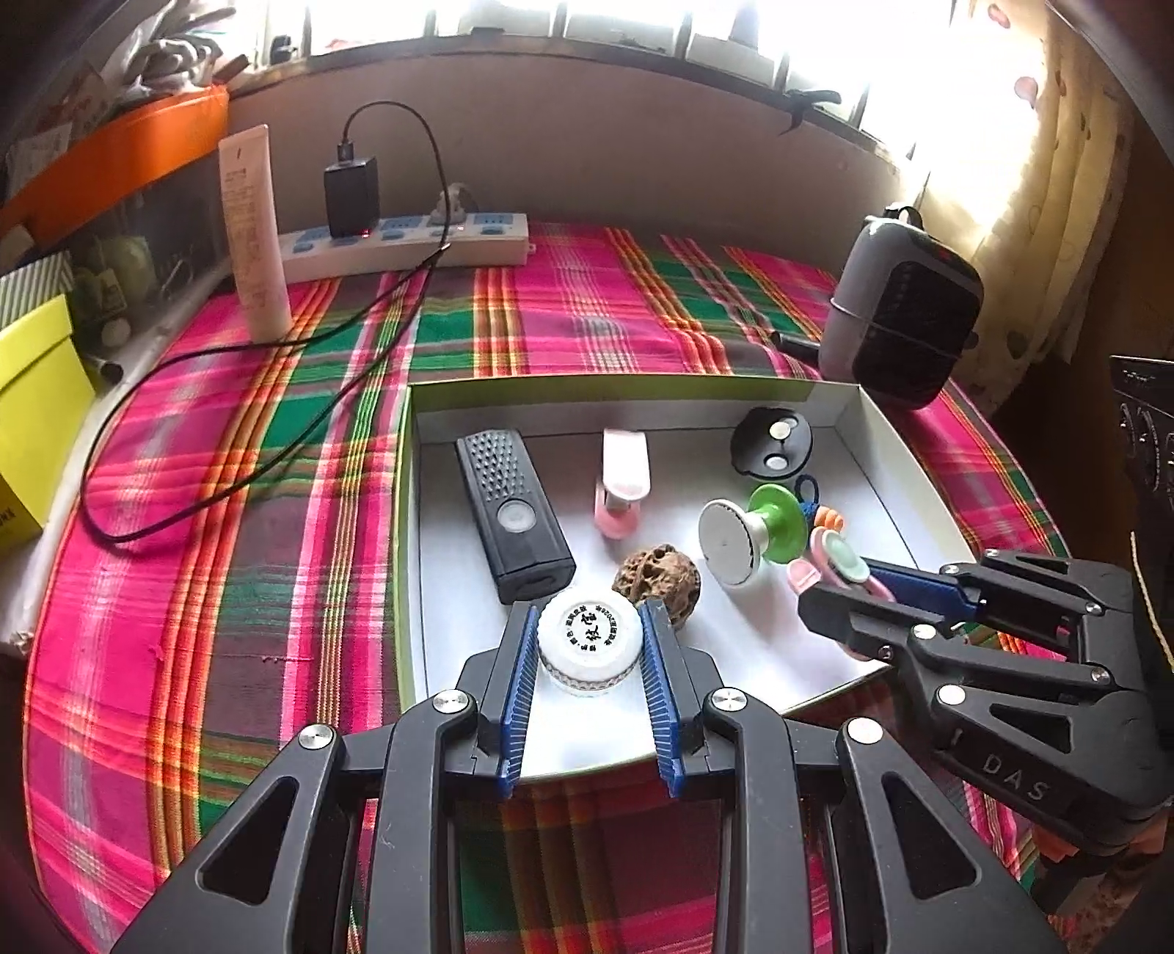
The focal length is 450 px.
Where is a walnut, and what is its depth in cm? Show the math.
Position in the image: (659, 580)
Edges: (626, 558), (697, 601)
Apparent span = sqrt((697 - 626)**2 + (601 - 558)**2) = 83 px
Real span ~ 2.8 cm
Distance from the camera = focal length * real span / apparent span = 450 * 2.8 / 83 = 15.2 cm
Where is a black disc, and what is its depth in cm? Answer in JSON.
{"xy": [773, 442], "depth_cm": 20.3}
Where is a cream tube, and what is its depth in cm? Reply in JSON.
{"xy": [254, 235], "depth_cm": 18.0}
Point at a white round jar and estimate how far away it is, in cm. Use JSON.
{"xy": [589, 641], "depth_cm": 10.6}
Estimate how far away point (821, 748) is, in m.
0.07
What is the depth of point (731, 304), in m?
0.34
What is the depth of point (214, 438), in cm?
17.8
